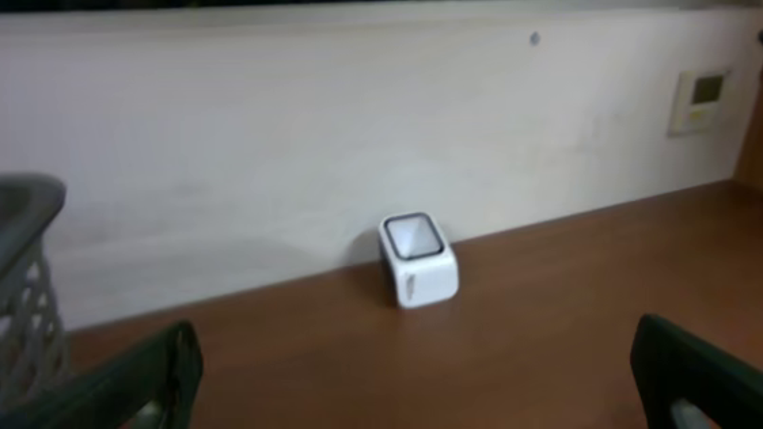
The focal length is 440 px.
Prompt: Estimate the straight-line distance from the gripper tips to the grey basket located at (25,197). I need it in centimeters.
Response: 36.0 centimeters.

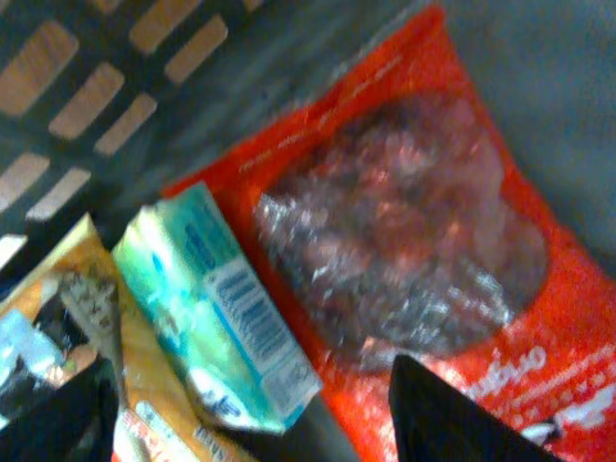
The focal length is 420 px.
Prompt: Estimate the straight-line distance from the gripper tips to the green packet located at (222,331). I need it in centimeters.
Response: 3.7 centimeters.

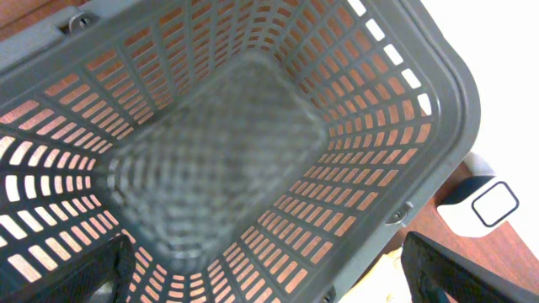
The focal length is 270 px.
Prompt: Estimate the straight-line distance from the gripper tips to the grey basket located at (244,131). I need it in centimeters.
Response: 38.5 centimeters.

